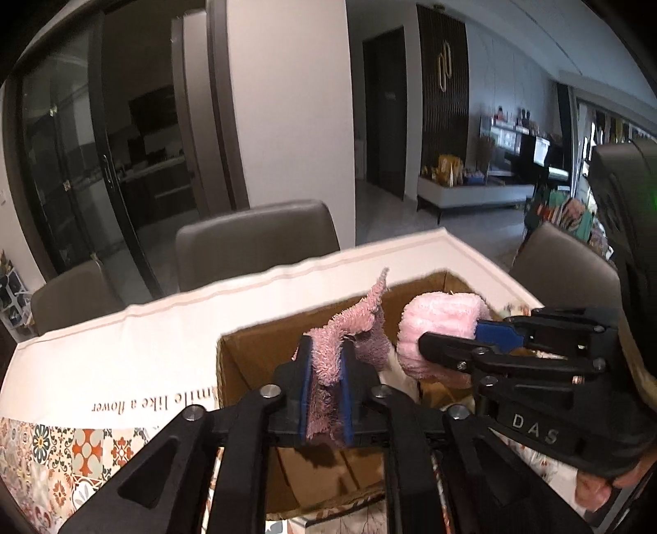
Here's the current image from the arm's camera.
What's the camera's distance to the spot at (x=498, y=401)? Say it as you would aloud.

sixty-six millimetres

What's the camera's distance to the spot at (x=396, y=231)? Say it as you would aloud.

two thousand one hundred thirty-seven millimetres

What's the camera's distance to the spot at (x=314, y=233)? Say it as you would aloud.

five hundred forty-two millimetres

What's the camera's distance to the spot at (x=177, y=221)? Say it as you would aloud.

two thousand seven hundred eight millimetres

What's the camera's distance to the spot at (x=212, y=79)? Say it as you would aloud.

eight hundred five millimetres

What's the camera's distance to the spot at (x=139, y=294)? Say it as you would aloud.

one thousand three hundred seventy-three millimetres

